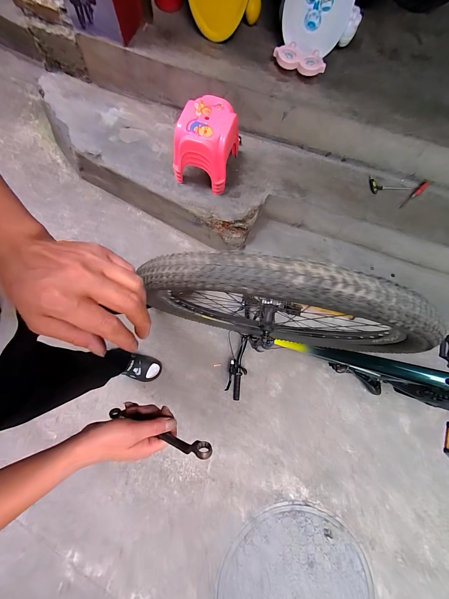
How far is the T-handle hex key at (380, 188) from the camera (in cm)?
122.9
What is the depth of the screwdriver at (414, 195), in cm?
123.8
